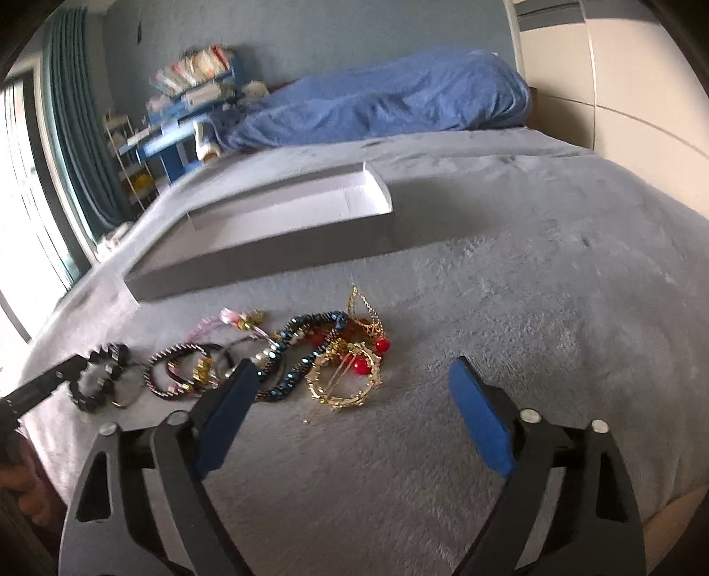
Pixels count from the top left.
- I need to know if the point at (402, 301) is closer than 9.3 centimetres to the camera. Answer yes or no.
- no
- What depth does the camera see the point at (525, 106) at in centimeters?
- approx. 67.5 centimetres
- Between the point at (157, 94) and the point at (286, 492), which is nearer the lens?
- the point at (286, 492)
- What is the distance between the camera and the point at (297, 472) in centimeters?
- approx. 10.2 centimetres
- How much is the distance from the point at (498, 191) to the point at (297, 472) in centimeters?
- approx. 36.5 centimetres
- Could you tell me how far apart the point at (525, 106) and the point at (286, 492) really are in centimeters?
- approx. 117.3 centimetres
